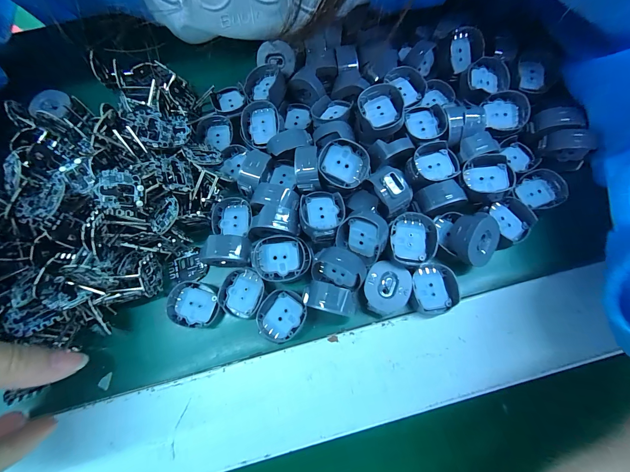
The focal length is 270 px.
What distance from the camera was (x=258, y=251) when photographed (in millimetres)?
150

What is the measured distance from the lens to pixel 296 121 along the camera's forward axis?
189 mm

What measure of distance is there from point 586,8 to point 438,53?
74 millimetres

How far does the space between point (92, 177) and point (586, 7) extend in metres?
0.284

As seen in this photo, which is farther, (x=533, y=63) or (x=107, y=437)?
(x=533, y=63)

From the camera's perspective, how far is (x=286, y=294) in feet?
0.509

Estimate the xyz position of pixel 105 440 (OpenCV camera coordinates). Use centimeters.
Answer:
(-11.0, 10.8, 14.2)

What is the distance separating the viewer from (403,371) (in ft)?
0.487

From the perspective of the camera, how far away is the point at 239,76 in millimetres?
209

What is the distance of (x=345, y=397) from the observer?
0.145 m

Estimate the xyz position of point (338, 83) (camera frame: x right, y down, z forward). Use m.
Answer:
(0.016, -0.103, 0.182)

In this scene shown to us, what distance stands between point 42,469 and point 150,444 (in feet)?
0.175

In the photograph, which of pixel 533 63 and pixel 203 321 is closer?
pixel 203 321

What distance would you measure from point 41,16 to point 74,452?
307 mm

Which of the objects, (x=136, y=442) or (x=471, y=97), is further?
(x=471, y=97)

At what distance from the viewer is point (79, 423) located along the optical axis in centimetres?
14.5

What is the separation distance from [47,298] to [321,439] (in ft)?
0.531

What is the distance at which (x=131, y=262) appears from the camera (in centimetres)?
15.0

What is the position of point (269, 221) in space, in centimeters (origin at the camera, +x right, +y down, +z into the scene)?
(-2.5, -0.8, 14.8)

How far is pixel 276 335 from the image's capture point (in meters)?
0.148

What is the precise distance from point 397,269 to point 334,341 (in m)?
0.054
